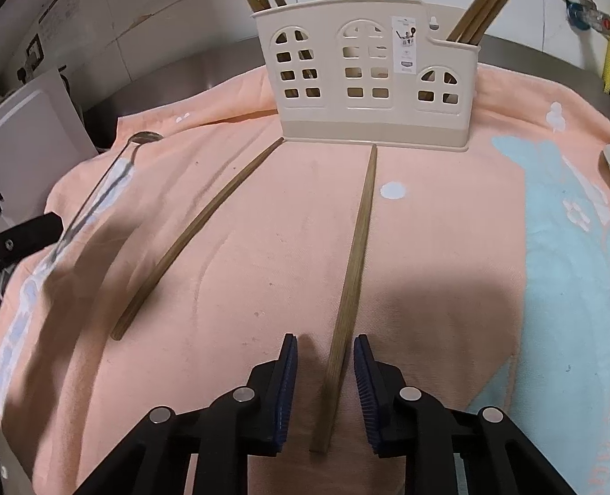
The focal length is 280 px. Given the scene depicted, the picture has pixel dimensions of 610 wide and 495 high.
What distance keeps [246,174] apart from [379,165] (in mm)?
115

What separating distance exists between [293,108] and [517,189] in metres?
0.217

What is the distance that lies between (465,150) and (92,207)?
444 millimetres

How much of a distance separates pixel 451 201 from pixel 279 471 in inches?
7.73

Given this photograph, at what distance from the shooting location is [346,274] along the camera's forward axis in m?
0.151

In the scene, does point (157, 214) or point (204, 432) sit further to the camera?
point (157, 214)

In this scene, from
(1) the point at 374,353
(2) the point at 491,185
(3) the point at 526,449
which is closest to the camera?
(3) the point at 526,449

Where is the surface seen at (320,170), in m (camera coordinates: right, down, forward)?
(0.012, -0.064, 0.226)

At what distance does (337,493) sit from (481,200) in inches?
8.11

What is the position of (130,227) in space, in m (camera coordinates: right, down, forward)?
(-0.167, -0.023, 0.227)

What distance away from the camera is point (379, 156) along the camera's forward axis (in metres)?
0.228

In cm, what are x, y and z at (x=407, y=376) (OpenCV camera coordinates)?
(4.5, 5.7, 10.8)

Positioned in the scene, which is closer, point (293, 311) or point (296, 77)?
point (293, 311)

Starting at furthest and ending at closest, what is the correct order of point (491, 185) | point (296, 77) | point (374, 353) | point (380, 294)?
point (296, 77) > point (491, 185) > point (380, 294) > point (374, 353)

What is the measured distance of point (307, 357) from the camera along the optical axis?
123mm

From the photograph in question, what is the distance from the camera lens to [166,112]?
385 mm

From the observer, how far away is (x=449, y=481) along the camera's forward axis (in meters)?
0.037

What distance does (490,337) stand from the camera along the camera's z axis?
0.362 feet

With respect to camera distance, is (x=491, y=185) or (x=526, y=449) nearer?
(x=526, y=449)

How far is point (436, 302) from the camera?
5.10 inches

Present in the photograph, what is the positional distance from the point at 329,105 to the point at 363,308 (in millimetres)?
188

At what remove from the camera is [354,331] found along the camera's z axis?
0.127m

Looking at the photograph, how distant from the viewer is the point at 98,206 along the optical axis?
0.959 feet
